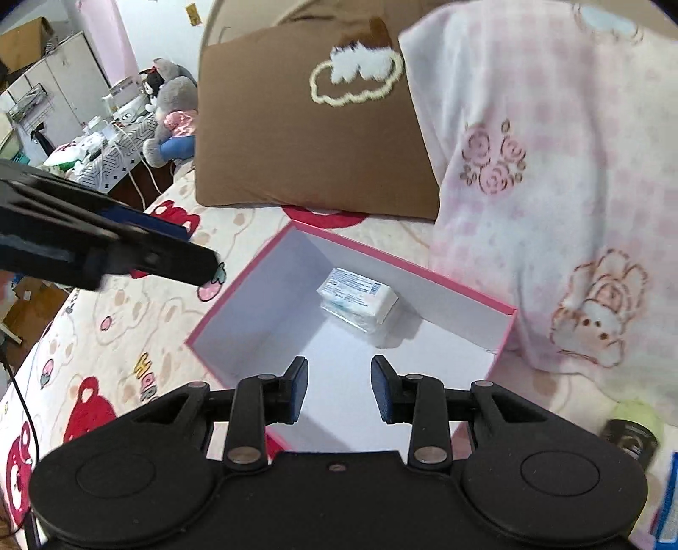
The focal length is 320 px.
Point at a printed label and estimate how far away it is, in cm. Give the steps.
Pixel: (358, 298)
Opposite edges: (343, 306), (356, 274)
Apparent size = √((356 - 343)² + (306 - 274)²) = 35 px
Actual size ≈ 3.7 cm
Distance from the camera = focal length × actual size / apparent size = 320 × 3.7 / 35 = 33.8 cm
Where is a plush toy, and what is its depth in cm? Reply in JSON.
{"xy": [170, 110], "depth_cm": 82.0}
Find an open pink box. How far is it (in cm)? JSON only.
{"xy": [403, 265], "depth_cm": 27.3}
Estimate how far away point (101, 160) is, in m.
0.81
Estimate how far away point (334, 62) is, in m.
0.31
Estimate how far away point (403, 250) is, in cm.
38.7
